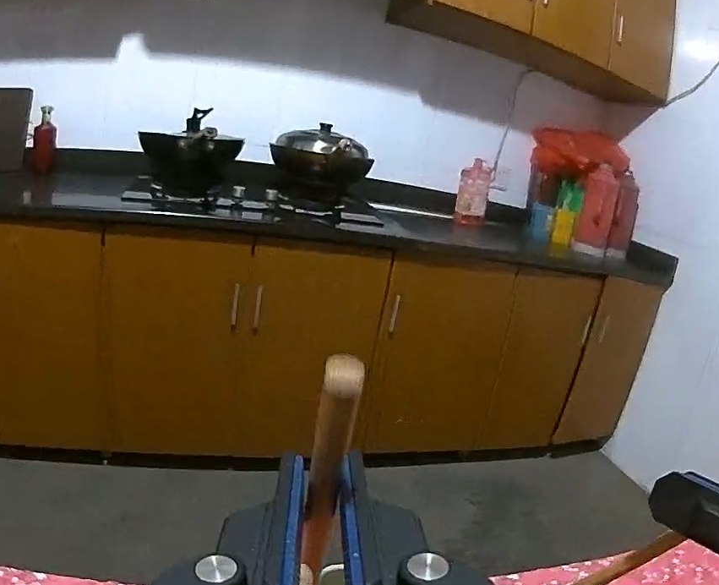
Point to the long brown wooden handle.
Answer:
(336, 412)

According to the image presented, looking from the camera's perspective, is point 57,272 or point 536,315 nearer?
point 57,272

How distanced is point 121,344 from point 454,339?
950mm

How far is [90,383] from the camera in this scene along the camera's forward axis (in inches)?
49.04

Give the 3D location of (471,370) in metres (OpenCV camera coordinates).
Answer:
(0.356, 0.242, 1.607)

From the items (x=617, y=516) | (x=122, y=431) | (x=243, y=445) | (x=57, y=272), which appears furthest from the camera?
(x=617, y=516)

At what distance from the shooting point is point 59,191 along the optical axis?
1.229m

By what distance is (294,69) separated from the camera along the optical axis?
1.703 meters

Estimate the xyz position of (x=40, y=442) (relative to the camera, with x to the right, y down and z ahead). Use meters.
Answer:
(-0.910, 0.417, 1.244)

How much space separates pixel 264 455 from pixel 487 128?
1483mm

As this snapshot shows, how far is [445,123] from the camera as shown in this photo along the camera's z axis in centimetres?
193.0

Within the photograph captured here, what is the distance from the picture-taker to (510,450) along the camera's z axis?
73.39 inches

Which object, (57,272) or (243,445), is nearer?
(57,272)

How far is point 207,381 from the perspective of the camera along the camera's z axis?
1.349m

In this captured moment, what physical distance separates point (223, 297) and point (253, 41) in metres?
0.945

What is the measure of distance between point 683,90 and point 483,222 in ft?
3.437

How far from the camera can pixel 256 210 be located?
134.7cm

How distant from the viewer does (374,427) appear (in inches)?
61.76
